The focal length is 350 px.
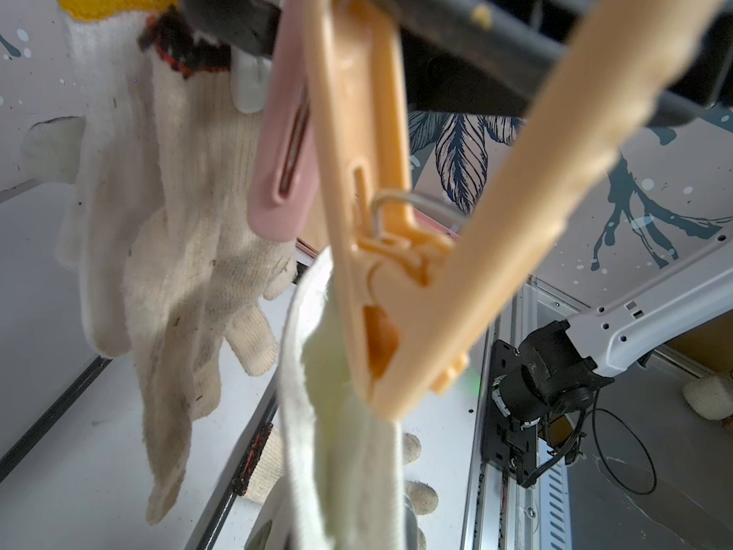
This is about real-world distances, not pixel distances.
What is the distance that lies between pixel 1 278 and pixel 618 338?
0.70 m

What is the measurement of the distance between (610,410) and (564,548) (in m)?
0.26

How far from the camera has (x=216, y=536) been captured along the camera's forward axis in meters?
0.30

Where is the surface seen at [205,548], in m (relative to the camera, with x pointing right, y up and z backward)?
(-0.146, -0.231, -0.295)

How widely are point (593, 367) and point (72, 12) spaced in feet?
1.62

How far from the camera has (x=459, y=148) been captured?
0.68 m

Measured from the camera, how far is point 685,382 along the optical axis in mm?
731

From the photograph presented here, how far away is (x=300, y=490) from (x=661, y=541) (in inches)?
25.38

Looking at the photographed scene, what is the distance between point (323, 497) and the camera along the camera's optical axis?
0.212 ft

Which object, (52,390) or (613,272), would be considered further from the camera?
(613,272)

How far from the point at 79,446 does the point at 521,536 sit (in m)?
0.48

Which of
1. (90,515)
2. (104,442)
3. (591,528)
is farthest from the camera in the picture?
(591,528)

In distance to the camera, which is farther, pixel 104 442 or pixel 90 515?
pixel 104 442

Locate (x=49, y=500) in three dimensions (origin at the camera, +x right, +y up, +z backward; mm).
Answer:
(-277, -186, -270)

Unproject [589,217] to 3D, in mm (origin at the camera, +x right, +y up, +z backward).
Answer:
(394, 97, -683)

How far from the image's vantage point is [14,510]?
257mm

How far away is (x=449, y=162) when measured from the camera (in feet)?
2.30

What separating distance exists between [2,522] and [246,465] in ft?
0.66

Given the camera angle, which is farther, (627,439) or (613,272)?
(613,272)

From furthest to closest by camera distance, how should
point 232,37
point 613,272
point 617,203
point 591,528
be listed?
1. point 613,272
2. point 617,203
3. point 591,528
4. point 232,37

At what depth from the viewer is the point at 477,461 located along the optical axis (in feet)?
1.53

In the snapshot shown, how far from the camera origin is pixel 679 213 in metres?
0.64

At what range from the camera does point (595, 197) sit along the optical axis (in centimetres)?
66.2
